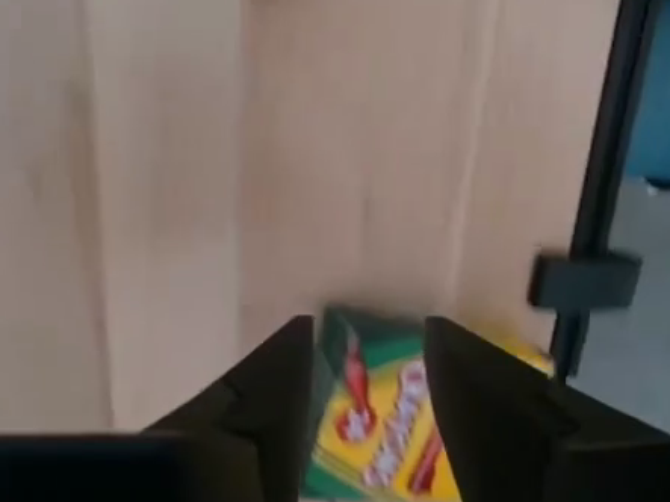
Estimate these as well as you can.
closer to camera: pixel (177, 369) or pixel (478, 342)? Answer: Pixel (478, 342).
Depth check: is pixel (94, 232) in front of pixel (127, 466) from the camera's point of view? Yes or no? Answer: No.
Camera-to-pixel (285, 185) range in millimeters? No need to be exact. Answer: 172 mm.
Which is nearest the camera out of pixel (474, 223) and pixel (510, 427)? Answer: Pixel (510, 427).
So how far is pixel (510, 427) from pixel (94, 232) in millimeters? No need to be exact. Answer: 139 mm.
